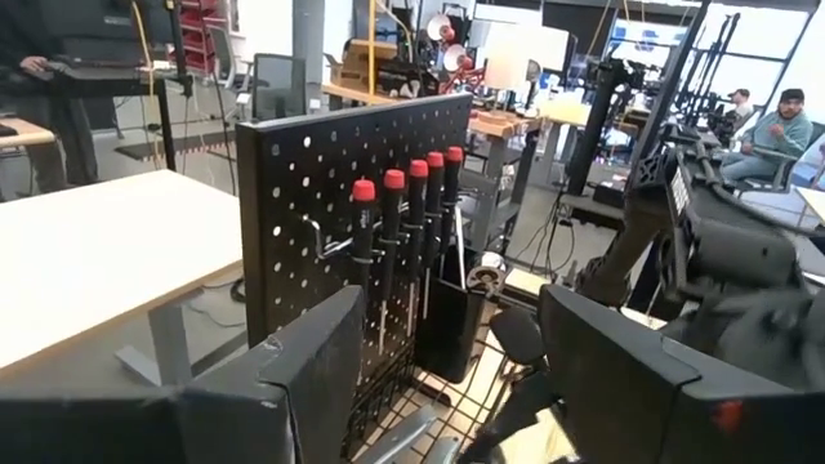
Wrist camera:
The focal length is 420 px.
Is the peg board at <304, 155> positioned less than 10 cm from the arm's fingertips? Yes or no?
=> No.
